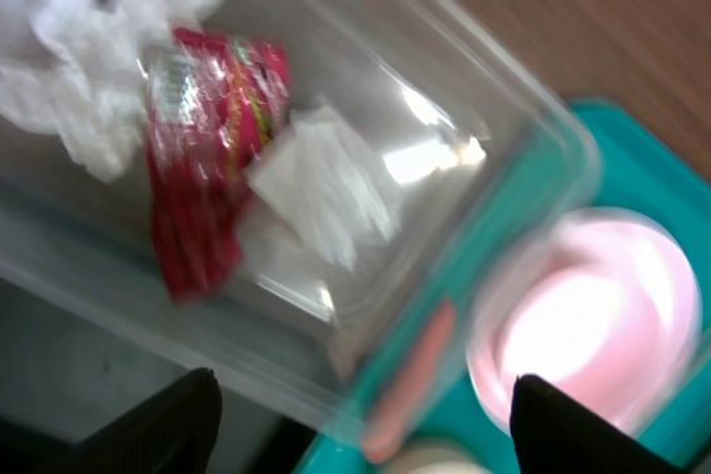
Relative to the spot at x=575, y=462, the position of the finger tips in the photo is higher.
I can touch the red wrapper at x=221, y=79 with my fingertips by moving 74 millimetres left, 49 millimetres up and 161 millimetres forward.
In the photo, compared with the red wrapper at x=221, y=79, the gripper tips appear lower.
